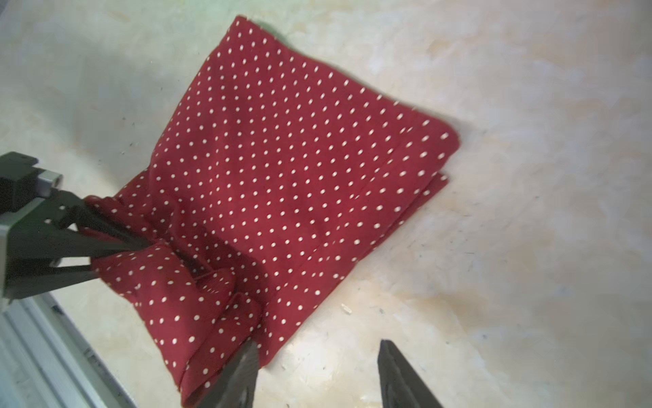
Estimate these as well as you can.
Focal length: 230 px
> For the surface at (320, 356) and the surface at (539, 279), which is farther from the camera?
The surface at (320, 356).
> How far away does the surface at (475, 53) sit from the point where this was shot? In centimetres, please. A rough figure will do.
18 cm.
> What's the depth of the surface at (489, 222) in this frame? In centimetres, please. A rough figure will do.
17 cm.
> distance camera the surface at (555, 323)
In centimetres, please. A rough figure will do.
15 cm.
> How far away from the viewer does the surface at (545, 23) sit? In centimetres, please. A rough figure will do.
17 cm.
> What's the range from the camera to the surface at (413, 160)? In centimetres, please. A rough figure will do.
17 cm.
